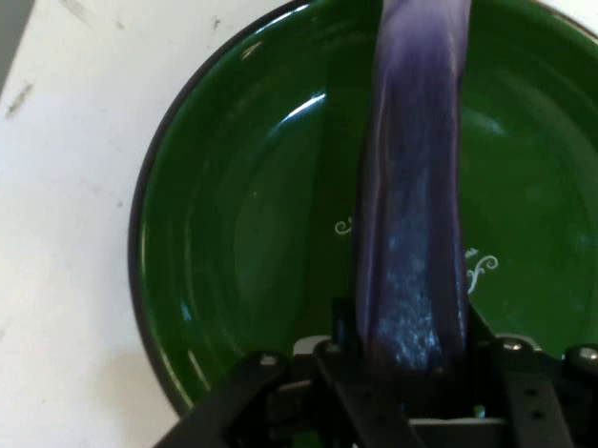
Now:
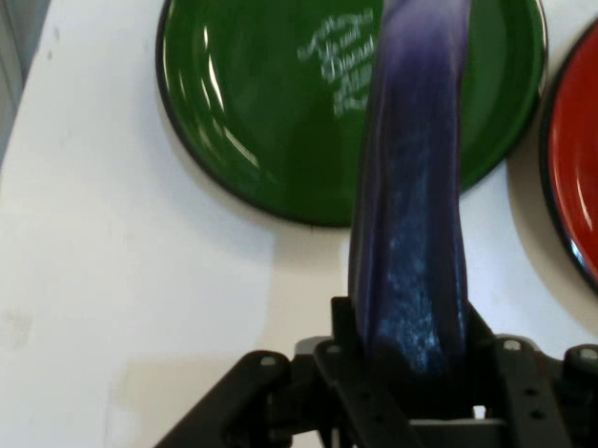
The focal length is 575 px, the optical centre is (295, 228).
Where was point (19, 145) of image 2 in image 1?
out of view
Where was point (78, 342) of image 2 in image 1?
out of view
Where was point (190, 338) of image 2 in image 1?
out of view
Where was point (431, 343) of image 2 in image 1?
moved
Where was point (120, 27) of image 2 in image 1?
[84, 176]
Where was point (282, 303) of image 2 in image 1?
out of view
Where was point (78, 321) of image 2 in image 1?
out of view
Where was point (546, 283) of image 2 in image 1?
out of view
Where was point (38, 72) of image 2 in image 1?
out of view
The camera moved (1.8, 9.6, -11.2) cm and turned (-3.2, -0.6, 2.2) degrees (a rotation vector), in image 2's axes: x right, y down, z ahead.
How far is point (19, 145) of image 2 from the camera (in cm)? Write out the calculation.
In image 1: out of view, so can't triangulate
Estimated depth ≈ 37.1 cm
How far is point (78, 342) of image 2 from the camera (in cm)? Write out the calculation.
In image 1: out of view, so can't triangulate
Estimated depth ≈ 34.8 cm
